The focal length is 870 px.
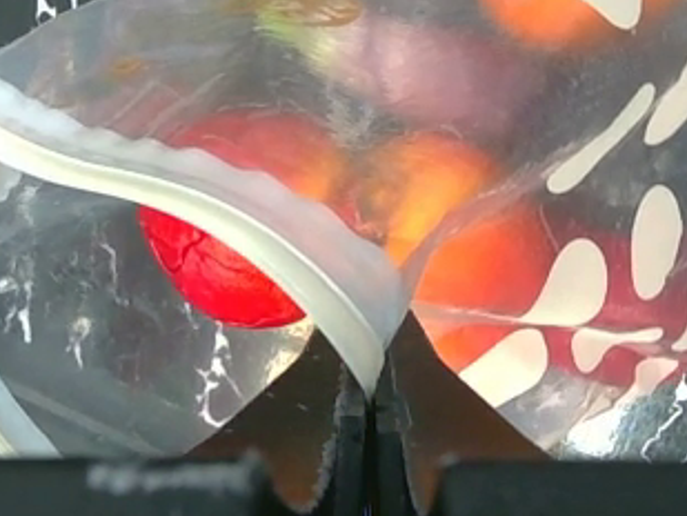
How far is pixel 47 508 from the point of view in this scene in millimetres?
34

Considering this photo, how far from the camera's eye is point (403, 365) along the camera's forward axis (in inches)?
4.29

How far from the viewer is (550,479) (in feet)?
0.125

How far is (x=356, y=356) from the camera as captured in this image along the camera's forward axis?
11.0cm

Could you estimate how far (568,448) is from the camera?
1.248ft

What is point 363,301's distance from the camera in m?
0.112

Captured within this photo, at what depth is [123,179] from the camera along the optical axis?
0.118m

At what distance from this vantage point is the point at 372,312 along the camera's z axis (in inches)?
4.43
